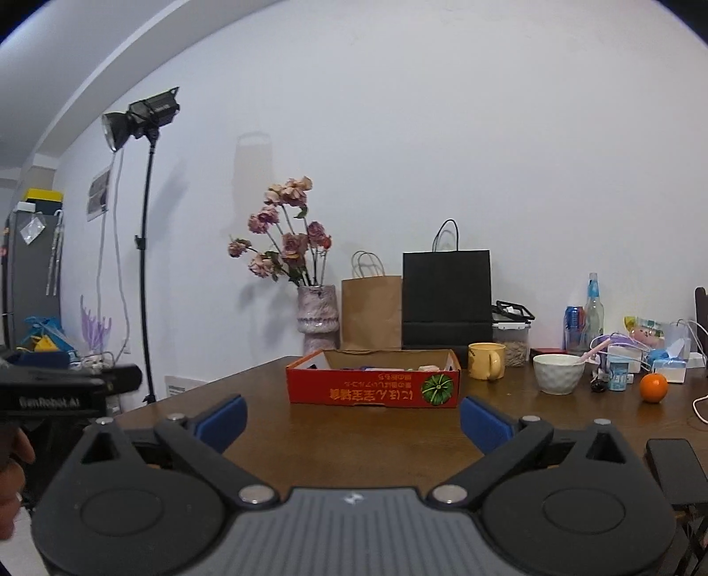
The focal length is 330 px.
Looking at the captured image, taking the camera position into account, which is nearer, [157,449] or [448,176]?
[157,449]

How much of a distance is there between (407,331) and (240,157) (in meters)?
1.00

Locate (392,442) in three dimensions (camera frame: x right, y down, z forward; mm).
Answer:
(53, 173, 444)

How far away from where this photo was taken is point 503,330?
839 mm

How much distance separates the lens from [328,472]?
1.205 ft

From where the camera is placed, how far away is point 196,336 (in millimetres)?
1356

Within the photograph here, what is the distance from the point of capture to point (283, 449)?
0.43 metres

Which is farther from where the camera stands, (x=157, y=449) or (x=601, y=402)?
(x=601, y=402)

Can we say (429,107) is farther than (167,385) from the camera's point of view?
No

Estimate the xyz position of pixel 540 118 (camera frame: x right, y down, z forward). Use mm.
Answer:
(621, -676, 823)

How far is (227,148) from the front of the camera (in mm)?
1237

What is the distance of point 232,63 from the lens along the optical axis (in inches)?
47.64

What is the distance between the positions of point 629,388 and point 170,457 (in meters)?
0.80

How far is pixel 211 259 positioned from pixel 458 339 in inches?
40.79

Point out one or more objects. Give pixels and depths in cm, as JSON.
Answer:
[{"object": "brown table", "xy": [354, 438], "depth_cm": 46.0}, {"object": "black bag", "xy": [445, 301], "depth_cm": 88.7}, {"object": "brown paper bag", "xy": [370, 313], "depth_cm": 101.0}, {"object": "red cardboard box", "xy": [374, 390], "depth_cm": 59.1}, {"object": "yellow mug", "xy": [485, 360], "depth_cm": 73.0}, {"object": "light stand", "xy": [143, 248], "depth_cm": 98.2}]

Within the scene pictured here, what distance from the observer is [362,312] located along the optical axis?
3.354ft

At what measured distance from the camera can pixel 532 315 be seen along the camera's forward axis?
33.26 inches

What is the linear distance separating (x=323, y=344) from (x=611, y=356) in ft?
2.67
